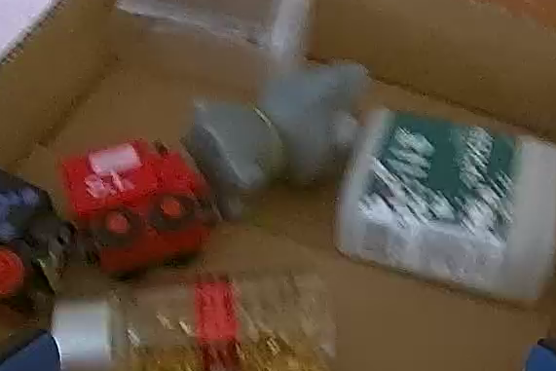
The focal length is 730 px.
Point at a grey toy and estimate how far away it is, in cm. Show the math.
Pixel: (300, 133)
Opposite edges: (198, 167), (361, 94)
Size in the image = √((361 − 198)² + (167 − 94)²) = 179 px
Actual size ≈ 7.4 cm
Depth = focal length × actual size ÷ size in the image = 730 × 7.4 ÷ 179 = 30.2 cm
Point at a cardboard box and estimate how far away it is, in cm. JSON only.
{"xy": [441, 353], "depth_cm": 27.1}
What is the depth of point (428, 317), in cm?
28.0
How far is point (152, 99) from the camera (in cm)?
35.4
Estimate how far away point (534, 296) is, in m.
0.270
